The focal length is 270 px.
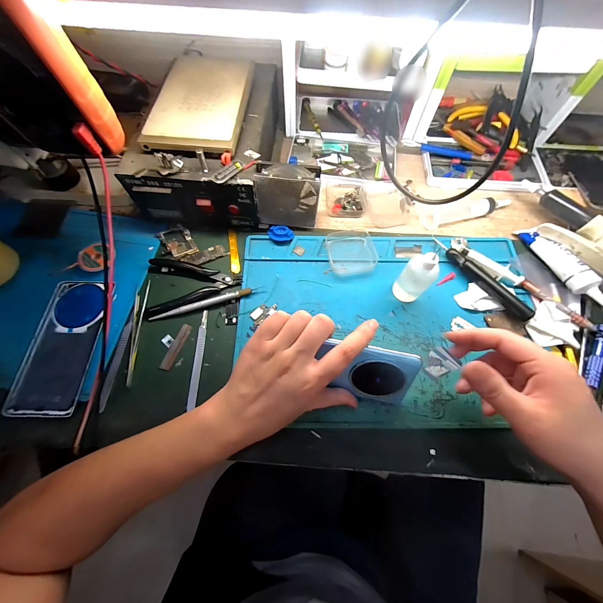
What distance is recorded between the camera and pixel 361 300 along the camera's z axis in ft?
1.156

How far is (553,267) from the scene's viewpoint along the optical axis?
0.362 metres

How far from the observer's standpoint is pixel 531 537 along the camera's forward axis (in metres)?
0.860

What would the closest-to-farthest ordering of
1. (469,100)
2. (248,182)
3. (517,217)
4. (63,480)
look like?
(63,480)
(248,182)
(517,217)
(469,100)

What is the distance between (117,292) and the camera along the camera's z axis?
1.162ft

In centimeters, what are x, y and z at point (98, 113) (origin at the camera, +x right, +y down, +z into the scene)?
(-17.2, -16.0, 22.7)

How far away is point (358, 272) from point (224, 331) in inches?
7.59

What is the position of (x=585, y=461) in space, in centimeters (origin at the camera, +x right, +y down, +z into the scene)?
(20.0, 11.2, 18.9)

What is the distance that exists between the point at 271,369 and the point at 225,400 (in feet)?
0.169

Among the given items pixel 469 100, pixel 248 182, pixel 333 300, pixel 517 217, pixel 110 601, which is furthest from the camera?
pixel 110 601

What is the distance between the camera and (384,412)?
0.297m

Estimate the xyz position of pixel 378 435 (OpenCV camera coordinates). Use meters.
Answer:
(0.087, 0.151, 0.301)

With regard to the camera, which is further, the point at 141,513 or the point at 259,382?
the point at 141,513

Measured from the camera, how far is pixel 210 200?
0.342m

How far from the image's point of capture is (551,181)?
0.435 metres

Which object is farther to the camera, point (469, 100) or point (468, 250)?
point (469, 100)

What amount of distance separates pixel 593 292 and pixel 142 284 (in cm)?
57.2

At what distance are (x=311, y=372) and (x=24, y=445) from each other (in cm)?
124.3

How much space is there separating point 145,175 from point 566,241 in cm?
55.0

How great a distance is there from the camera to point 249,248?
380mm

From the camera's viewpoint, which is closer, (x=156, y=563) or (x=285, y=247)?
(x=285, y=247)

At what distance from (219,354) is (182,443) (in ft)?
0.352

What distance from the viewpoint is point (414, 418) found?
0.292m
